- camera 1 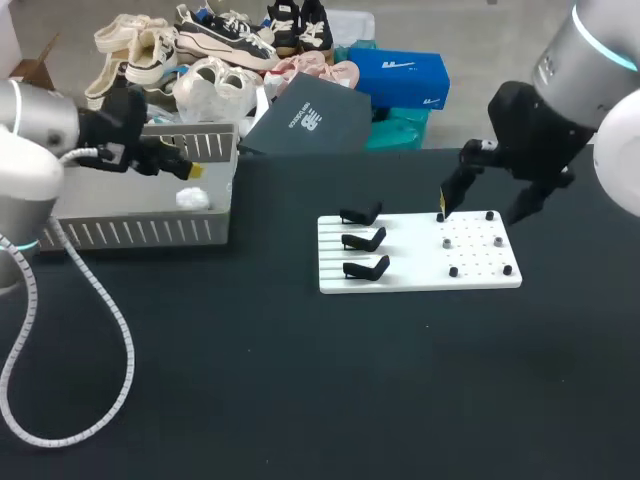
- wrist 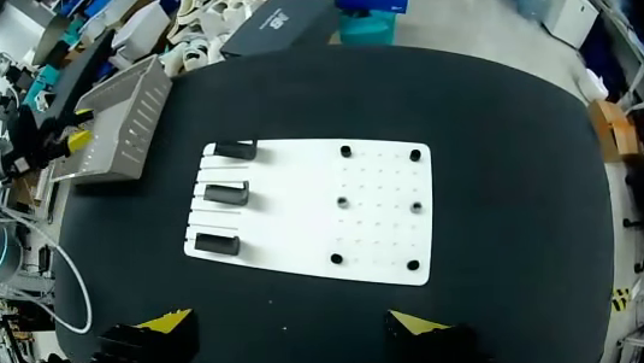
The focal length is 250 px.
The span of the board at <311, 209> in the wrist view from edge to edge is 6.3 in.
